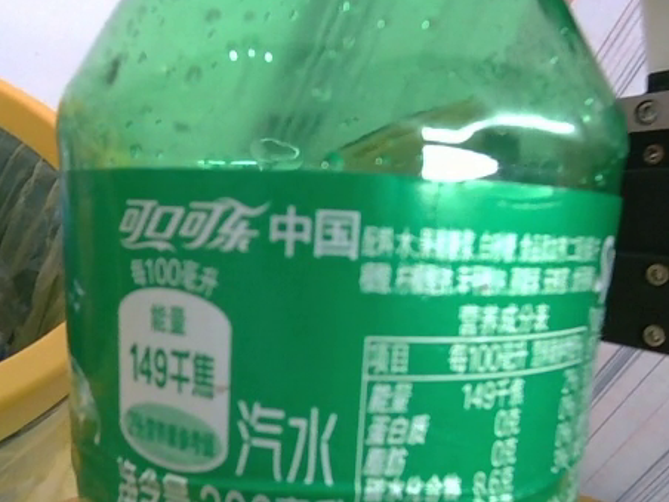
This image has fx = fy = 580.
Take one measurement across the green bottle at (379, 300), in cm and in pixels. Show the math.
True size ≈ 5.6 cm
Endpoints: (67, 300), (603, 300)
Apparent size = 603 − 67 = 536 px
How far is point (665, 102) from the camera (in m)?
0.13
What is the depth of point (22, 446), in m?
0.15
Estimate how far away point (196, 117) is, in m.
0.05
